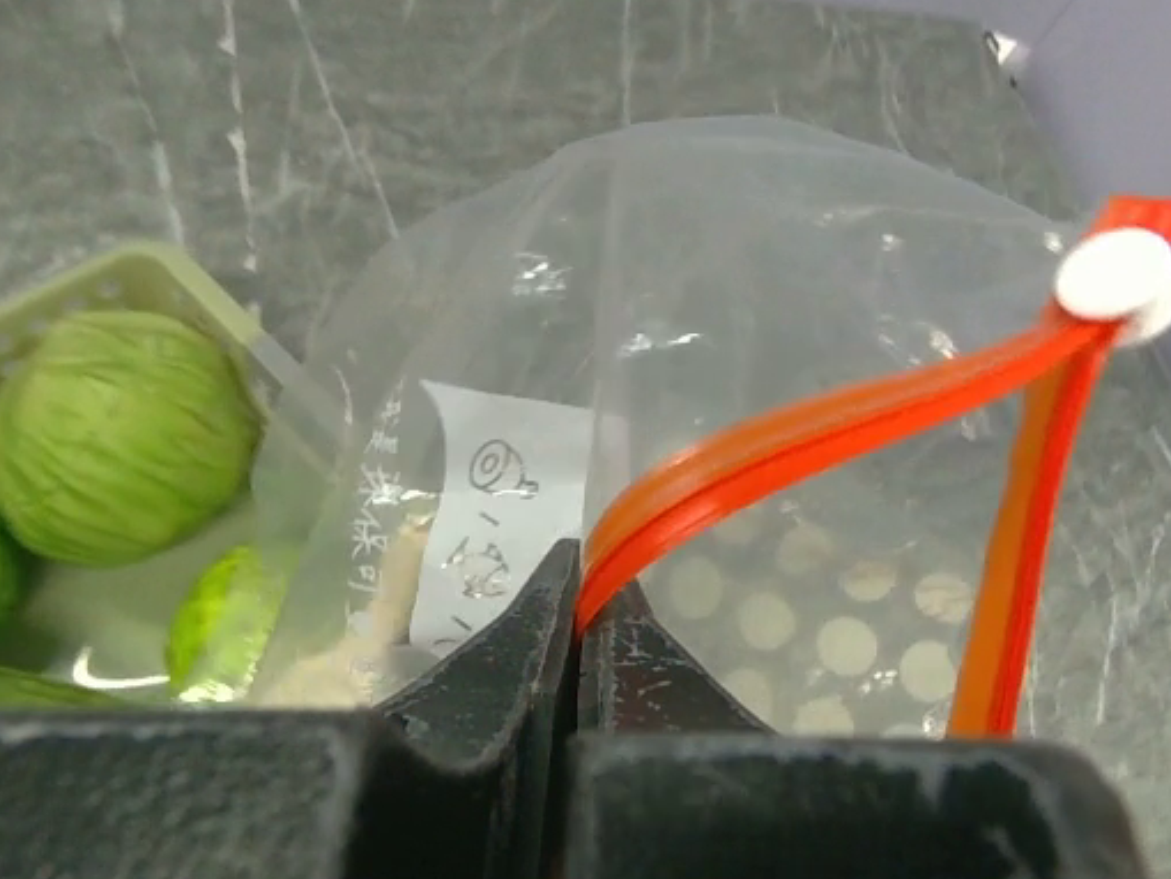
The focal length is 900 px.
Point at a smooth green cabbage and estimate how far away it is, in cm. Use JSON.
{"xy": [116, 442], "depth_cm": 30.8}
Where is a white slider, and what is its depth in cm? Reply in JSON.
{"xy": [1119, 274], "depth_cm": 12.9}
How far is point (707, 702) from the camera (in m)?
0.089
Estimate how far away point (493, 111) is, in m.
0.557
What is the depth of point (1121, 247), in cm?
12.9
